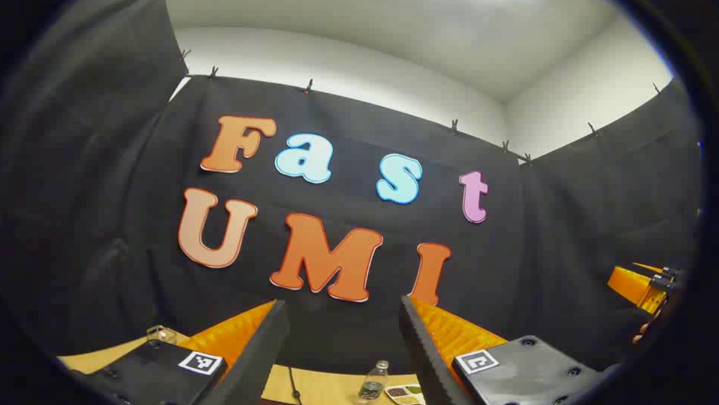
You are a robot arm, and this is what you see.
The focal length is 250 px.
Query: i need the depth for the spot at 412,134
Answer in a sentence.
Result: The distance between the lens and the spot at 412,134 is 109.5 centimetres.
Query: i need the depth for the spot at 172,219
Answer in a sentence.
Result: The distance between the lens and the spot at 172,219 is 74.4 centimetres.
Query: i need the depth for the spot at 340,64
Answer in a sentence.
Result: The distance between the lens and the spot at 340,64 is 225.6 centimetres.
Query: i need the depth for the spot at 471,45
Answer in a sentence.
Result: The distance between the lens and the spot at 471,45 is 205.6 centimetres.
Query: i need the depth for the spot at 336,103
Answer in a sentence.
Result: The distance between the lens and the spot at 336,103 is 111.4 centimetres.
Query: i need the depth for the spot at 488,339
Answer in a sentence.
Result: The distance between the lens and the spot at 488,339 is 8.7 centimetres.
